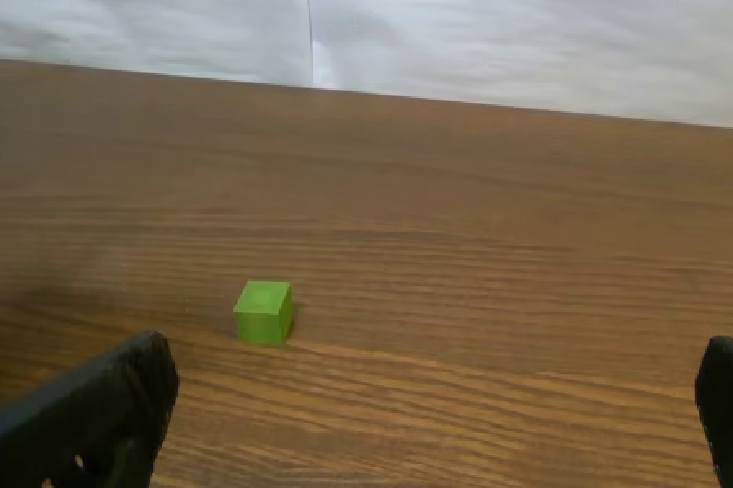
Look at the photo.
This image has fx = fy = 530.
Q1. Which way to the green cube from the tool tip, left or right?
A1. With respect to the fingers, the green cube is located on the left.

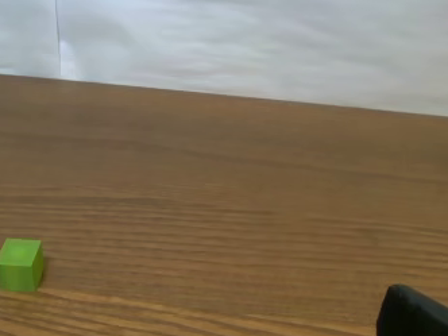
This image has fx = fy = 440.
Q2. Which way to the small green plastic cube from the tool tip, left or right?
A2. With respect to the fingers, the small green plastic cube is located on the left.

